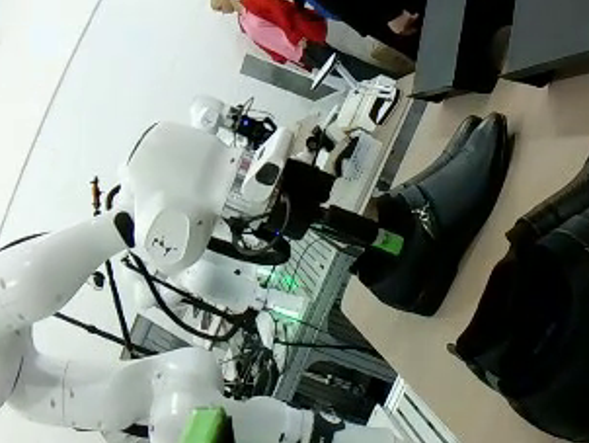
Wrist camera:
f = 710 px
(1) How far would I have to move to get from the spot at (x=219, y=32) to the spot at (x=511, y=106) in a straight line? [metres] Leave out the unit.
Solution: 3.95
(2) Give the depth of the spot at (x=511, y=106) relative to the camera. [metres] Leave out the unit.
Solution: 0.89
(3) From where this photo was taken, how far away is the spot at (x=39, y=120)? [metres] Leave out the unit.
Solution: 4.44
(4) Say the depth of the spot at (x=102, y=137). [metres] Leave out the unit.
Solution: 4.63
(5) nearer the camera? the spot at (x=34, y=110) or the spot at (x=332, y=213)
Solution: spot at (x=332, y=213)
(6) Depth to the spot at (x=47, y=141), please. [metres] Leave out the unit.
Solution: 4.55
